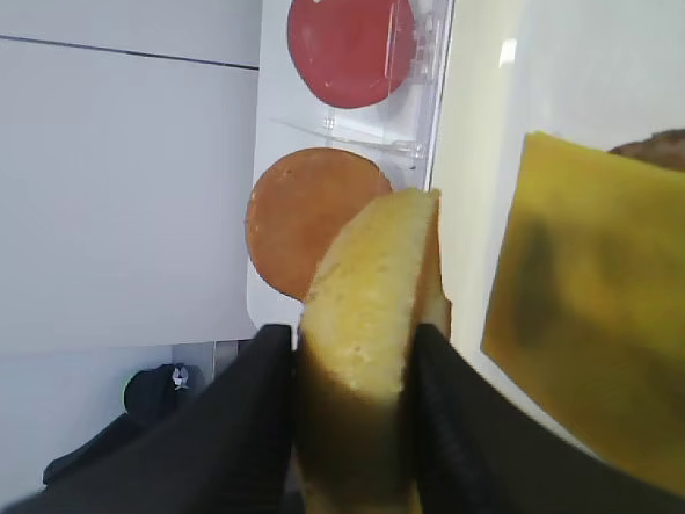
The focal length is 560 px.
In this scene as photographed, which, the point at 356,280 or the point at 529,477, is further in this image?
the point at 356,280

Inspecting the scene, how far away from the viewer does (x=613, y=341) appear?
6.24 inches

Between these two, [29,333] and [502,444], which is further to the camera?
[29,333]

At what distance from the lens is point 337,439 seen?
0.332 feet

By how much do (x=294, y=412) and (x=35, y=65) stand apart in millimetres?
762

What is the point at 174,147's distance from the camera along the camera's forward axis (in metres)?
0.790

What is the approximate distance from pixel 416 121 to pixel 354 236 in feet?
0.789

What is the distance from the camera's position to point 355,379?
9.9 cm

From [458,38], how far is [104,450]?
379 millimetres

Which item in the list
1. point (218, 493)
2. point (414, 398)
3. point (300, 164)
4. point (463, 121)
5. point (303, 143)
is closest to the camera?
point (218, 493)

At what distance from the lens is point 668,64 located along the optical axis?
0.185 metres

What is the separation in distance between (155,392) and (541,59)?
1273 mm

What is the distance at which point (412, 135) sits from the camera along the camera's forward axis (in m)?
0.349

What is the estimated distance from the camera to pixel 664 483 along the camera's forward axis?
0.479ft

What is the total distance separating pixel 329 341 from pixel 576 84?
17.4cm

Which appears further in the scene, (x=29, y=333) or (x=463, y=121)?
(x=29, y=333)

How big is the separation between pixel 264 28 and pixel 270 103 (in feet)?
0.328

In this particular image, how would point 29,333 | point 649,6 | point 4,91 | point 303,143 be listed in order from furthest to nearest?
point 29,333
point 4,91
point 303,143
point 649,6

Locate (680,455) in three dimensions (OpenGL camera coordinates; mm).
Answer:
(84, -49, -142)

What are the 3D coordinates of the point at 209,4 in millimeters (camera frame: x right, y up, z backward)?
(-183, 347, -773)

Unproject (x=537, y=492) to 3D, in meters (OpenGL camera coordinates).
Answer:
(0.020, -0.025, -0.060)

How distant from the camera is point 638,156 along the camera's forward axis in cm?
15.2

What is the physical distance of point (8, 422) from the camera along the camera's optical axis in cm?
132.6
